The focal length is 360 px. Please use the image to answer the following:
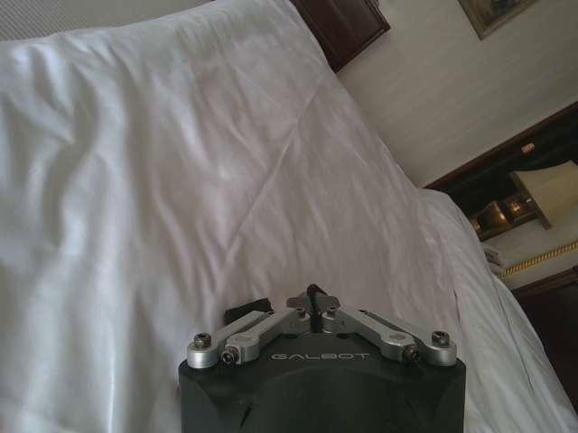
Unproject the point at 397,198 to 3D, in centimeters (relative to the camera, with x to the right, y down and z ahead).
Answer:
(35.7, -7.4, 118.4)

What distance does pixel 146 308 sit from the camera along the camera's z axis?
29.1 centimetres

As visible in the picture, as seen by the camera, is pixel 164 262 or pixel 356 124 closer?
pixel 164 262

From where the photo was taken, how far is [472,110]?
3.283 m

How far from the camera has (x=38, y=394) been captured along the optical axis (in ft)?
0.706

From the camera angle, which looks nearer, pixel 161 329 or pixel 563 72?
pixel 161 329

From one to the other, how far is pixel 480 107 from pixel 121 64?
3541 millimetres

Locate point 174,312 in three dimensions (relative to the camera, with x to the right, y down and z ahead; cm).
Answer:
(-10.2, 8.1, 31.2)

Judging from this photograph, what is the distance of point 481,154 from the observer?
137.46 inches

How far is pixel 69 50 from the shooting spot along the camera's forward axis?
38.8 centimetres

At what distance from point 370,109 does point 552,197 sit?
5.776 feet

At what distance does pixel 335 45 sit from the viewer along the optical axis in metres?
2.719

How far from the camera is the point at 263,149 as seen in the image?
58.9 centimetres

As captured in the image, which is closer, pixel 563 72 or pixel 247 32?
pixel 247 32

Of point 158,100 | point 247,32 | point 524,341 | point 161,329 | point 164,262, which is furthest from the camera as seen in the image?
point 524,341

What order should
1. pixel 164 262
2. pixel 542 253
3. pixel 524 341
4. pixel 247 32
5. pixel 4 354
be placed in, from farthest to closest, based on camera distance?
1. pixel 542 253
2. pixel 524 341
3. pixel 247 32
4. pixel 164 262
5. pixel 4 354

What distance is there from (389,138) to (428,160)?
1.547 ft

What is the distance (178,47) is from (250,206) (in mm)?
289

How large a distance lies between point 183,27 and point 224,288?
0.498m

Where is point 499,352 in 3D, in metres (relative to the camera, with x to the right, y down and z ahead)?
(0.599, 0.376, 1.010)

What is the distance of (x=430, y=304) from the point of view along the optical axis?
90.4 cm

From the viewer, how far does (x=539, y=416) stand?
901 mm

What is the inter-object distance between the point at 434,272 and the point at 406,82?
261.9 centimetres
